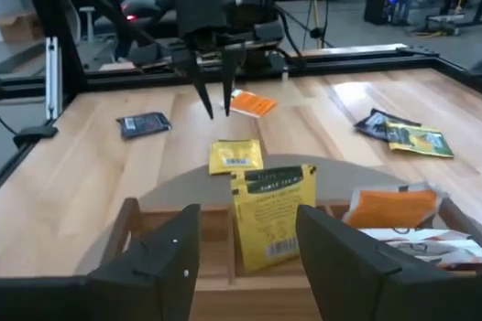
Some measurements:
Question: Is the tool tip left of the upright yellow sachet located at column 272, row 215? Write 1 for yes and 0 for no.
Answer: 1

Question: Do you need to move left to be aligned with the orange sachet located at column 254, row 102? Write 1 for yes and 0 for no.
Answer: 0

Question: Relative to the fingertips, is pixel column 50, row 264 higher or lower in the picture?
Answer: In the picture, pixel column 50, row 264 appears lower than the fingertips.

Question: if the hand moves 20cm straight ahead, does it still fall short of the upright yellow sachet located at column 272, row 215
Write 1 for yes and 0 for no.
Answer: 0

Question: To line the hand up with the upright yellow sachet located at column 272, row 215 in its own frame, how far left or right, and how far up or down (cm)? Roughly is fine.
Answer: Move the gripper 3cm right and 6cm down.

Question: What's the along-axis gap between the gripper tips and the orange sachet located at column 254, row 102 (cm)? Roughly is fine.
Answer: Roughly 41cm ahead of the tips.

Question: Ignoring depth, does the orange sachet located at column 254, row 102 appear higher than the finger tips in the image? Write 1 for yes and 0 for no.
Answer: 1.

